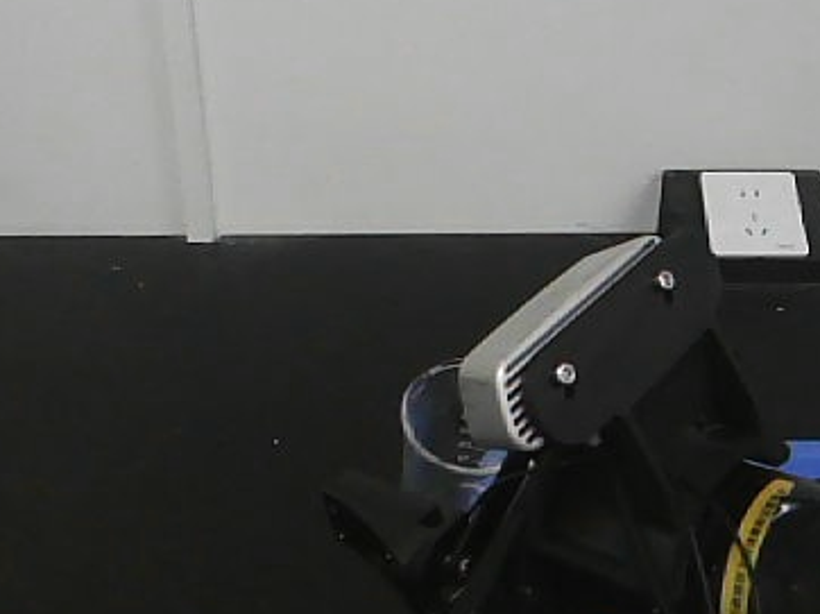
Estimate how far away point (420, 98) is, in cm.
101.3
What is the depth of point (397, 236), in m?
1.069
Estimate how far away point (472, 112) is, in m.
1.018
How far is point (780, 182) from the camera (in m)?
1.014
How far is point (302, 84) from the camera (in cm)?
100.3
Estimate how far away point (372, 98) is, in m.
1.011
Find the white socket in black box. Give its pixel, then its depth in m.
(728, 225), 0.991 m
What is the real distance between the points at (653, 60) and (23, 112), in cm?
57.5
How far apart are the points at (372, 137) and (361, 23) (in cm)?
10.9
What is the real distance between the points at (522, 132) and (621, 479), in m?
0.716
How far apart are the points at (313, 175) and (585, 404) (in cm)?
78.4
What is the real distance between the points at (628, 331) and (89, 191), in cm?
85.5
